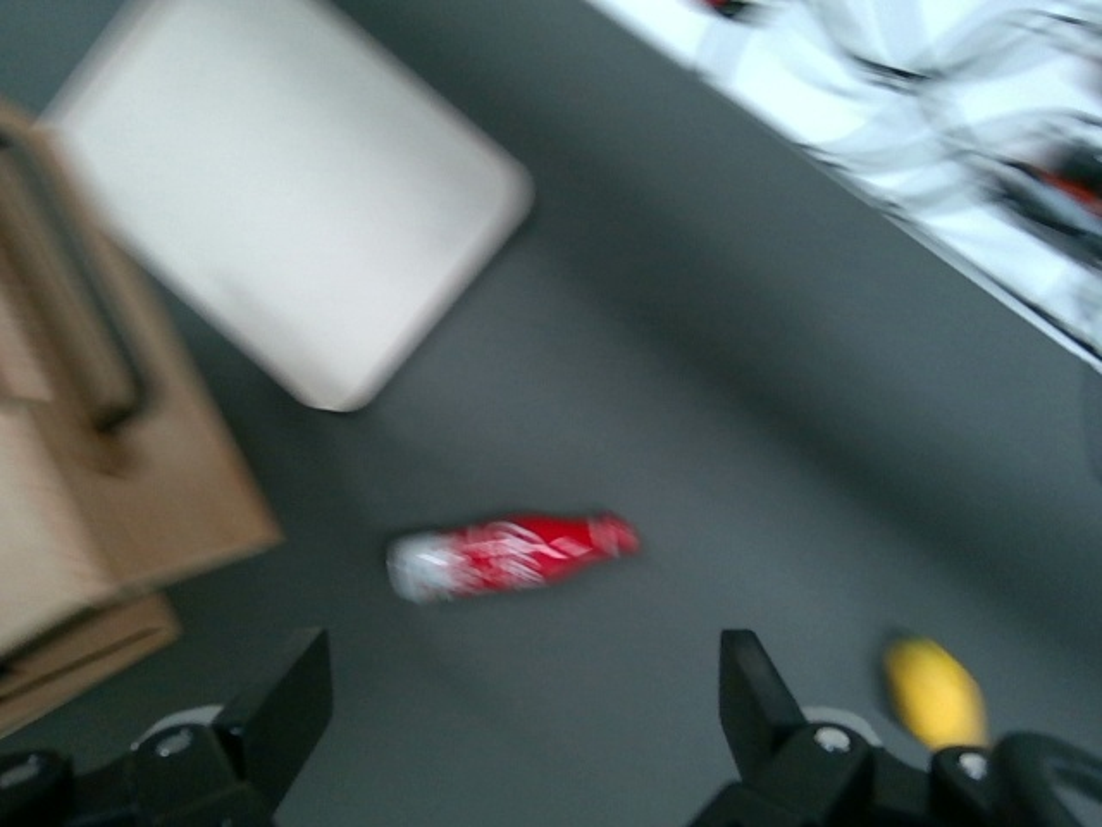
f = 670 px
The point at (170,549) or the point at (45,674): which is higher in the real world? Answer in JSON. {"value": "point at (170,549)"}
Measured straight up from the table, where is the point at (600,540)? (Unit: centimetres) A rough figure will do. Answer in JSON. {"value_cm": 4}
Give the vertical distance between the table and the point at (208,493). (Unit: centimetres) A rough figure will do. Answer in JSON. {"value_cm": 20}
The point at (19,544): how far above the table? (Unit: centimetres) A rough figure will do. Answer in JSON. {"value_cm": 28}
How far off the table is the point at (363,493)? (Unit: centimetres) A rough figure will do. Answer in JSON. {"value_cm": 0}
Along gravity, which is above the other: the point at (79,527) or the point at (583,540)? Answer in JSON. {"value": "point at (79,527)"}
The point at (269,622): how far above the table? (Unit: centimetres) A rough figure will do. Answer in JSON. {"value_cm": 0}
